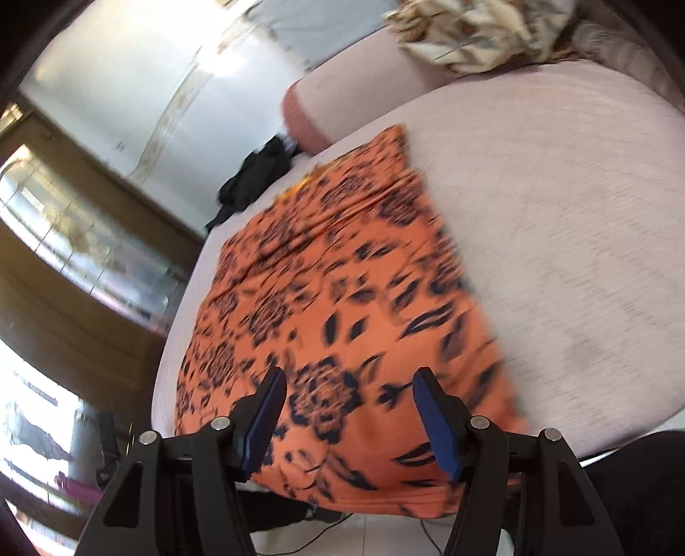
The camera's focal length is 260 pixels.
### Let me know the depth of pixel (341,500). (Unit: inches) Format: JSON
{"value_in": 6.3}

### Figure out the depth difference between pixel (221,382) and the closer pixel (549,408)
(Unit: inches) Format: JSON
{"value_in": 7.5}

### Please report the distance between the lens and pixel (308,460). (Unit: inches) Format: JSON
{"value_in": 7.0}

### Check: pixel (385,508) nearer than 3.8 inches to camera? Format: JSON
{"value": false}

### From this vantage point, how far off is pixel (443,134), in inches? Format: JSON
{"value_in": 11.4}

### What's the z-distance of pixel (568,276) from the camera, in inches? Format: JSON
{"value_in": 4.9}

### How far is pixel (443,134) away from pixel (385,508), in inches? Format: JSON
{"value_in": 16.3}

